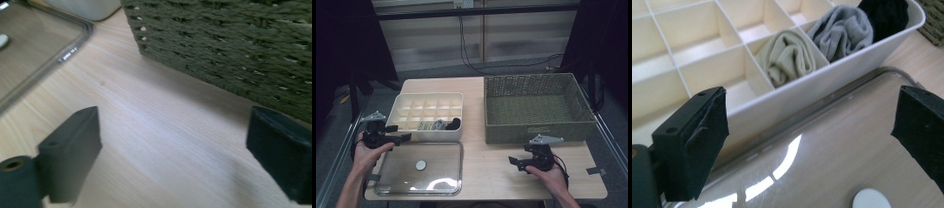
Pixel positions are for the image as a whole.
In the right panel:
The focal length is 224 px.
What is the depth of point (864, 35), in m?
0.187
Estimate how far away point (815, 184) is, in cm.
18.9
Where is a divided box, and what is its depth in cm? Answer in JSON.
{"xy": [699, 38], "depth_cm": 24.4}
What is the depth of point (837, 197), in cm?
18.6
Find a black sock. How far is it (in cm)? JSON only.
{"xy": [887, 9], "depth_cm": 22.2}
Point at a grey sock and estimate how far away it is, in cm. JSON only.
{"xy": [844, 31], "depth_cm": 19.6}
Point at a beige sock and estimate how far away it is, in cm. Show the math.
Pixel: (788, 58)
Opposite edges: (762, 68), (809, 45)
Size in the image = √((809 - 762)² + (68 - 45)²) = 52 px
Physical size ≈ 4.2 cm
Depth = focal length × physical size / size in the image = 224 × 4.2 / 52 = 18.1 cm
